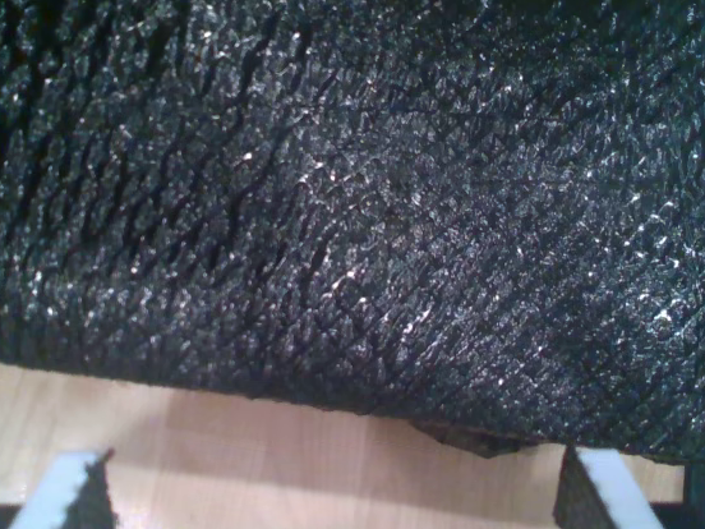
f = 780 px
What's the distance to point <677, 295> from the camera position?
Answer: about 27.0 centimeters
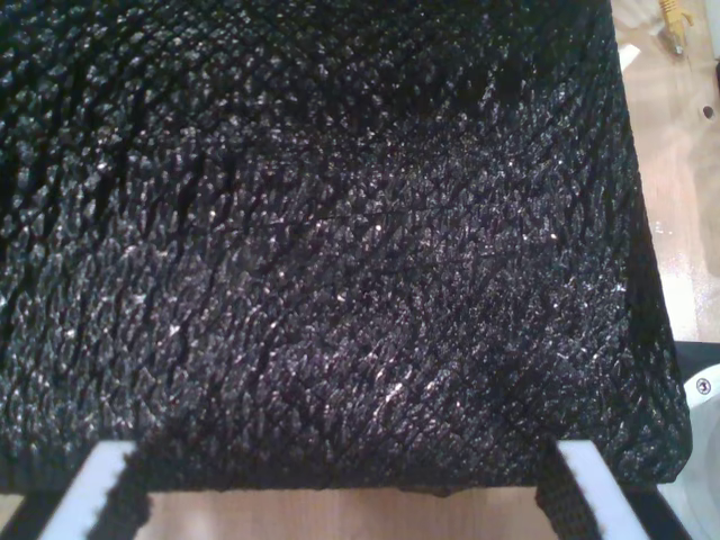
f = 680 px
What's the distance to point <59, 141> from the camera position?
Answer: about 27.5 centimeters
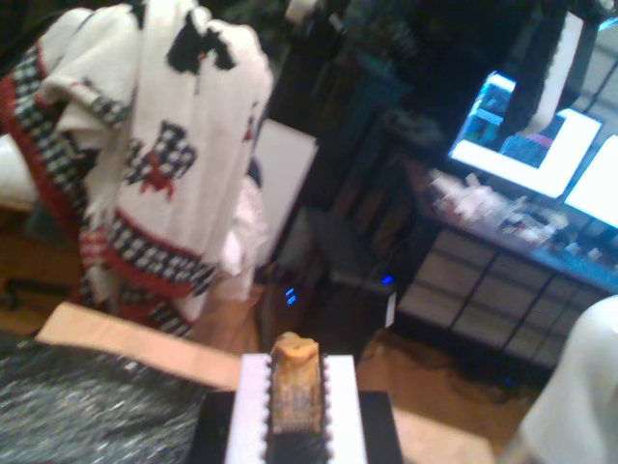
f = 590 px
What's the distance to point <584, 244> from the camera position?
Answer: about 196.2 centimeters
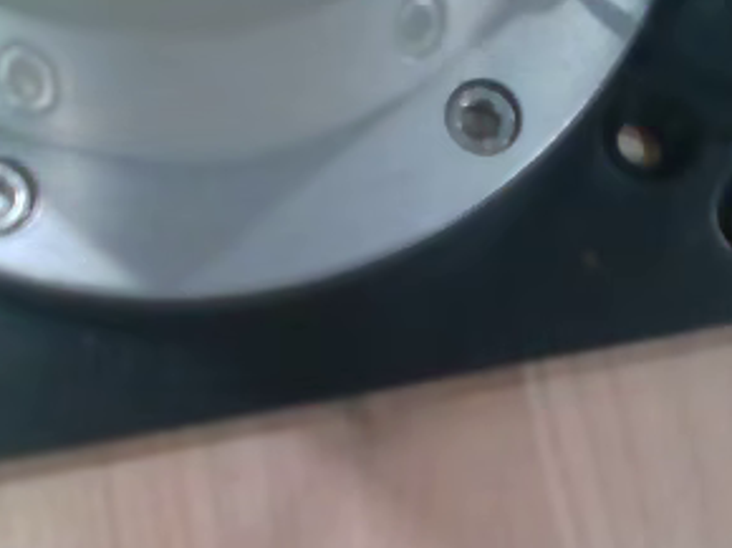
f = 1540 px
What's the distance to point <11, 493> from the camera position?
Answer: about 17.5 centimeters
